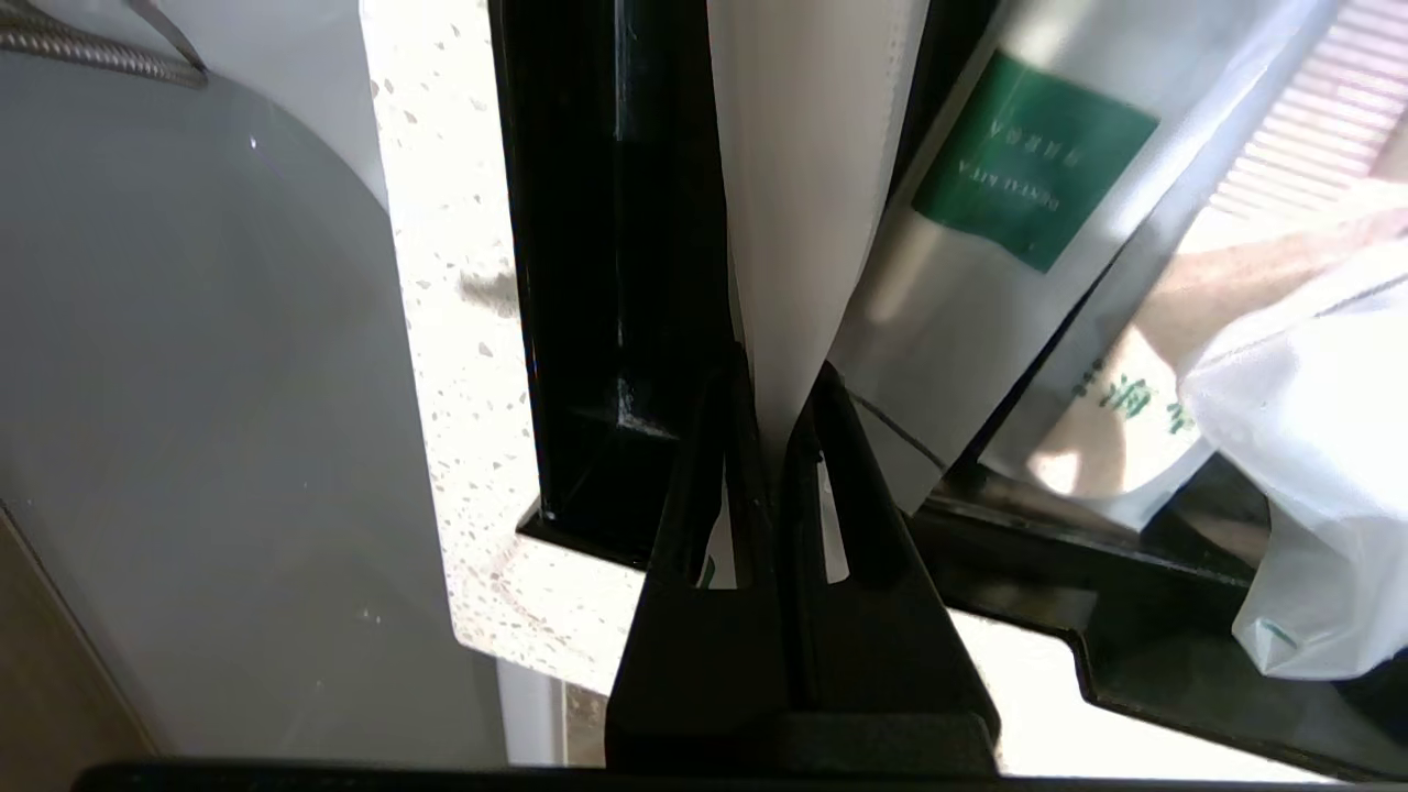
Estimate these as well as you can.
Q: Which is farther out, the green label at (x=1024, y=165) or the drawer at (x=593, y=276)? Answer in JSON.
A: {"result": "drawer"}
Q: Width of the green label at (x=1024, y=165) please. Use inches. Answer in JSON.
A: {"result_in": 1.1}
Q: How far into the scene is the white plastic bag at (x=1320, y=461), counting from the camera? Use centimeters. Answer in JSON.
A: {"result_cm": 11.7}
